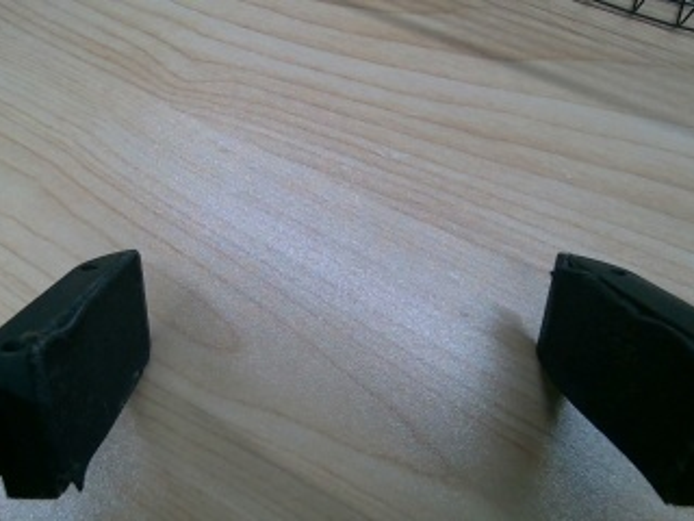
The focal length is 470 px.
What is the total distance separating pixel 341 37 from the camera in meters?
0.143

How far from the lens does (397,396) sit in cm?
9.7

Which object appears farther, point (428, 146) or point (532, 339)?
point (428, 146)

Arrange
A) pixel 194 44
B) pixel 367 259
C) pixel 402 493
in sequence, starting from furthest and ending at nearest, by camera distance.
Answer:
1. pixel 194 44
2. pixel 367 259
3. pixel 402 493

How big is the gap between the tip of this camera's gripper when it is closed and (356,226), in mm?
17

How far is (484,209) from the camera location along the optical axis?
119 mm

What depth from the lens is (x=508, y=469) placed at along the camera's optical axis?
0.093 metres

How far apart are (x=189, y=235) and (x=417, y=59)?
8.5cm

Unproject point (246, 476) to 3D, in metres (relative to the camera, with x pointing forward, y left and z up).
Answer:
(0.087, 0.019, -0.041)

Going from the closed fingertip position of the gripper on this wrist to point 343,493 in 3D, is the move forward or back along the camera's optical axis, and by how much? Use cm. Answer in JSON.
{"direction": "back", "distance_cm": 2.5}

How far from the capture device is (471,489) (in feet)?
0.297

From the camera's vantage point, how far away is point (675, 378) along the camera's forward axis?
66 mm

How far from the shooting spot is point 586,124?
13.5 centimetres

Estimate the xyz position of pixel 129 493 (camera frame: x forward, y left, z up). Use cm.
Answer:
(8.4, 4.1, -4.4)

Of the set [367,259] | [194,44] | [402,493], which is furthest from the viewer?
[194,44]

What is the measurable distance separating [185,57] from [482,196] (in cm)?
9.4

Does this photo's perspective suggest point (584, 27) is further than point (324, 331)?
Yes

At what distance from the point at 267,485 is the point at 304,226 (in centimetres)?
5.7

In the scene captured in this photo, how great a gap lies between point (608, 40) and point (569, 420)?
0.118 metres

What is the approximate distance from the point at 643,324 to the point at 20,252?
0.123m

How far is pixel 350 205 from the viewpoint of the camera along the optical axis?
117mm

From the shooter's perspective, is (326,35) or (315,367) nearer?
(315,367)

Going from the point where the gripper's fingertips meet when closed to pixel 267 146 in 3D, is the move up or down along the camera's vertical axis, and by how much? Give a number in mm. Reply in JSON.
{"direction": "up", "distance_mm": 39}

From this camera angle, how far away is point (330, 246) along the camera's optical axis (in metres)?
0.111

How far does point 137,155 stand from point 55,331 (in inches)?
2.84

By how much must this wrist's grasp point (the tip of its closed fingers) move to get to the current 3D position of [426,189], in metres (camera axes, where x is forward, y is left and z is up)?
(0.008, -0.022, 0.026)

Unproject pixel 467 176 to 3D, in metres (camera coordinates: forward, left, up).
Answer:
(0.123, -0.030, 0.021)
